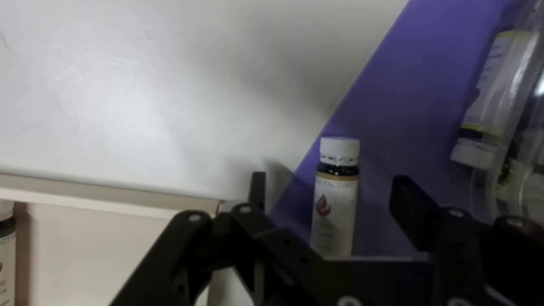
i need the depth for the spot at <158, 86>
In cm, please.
17.6 centimetres
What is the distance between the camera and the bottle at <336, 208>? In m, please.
0.170 metres
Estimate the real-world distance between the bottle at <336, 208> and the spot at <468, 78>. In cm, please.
11.4 centimetres
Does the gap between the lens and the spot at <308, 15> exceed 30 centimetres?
no
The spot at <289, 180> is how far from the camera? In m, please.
0.191 metres
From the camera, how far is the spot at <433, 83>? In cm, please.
18.8 centimetres
